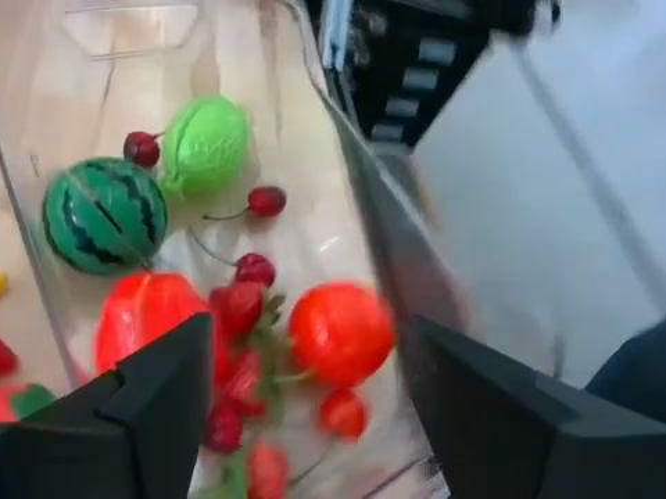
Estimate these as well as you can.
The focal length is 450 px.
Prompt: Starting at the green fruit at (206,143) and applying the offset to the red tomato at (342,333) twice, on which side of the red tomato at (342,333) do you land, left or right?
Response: right

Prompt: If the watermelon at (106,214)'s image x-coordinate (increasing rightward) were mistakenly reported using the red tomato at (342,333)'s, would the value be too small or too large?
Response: too large

